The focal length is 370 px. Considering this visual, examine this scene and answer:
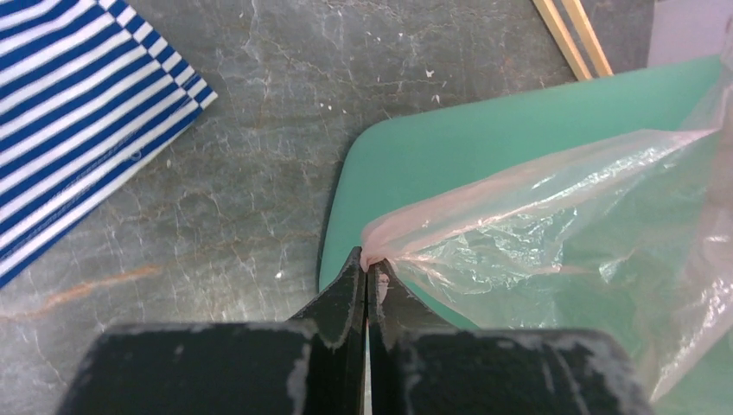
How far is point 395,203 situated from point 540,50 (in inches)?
14.32

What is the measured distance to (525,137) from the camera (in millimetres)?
191

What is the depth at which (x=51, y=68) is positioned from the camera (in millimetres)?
178

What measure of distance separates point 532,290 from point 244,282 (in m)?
0.186

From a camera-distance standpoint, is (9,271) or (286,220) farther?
(286,220)

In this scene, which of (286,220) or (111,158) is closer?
(111,158)

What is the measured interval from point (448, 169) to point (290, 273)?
5.62 inches

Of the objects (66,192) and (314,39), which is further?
(314,39)

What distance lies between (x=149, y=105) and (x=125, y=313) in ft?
0.397

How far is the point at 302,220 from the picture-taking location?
283mm

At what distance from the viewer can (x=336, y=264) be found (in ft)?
0.915

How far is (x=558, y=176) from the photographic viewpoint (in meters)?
0.170

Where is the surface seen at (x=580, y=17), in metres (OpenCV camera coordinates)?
(0.249, -0.229, 0.443)

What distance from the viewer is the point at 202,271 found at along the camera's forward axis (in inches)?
9.50

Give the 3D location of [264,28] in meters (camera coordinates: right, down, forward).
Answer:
(-0.073, -0.121, 0.250)

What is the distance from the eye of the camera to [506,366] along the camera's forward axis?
0.102 ft

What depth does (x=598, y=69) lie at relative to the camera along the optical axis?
50.5 centimetres
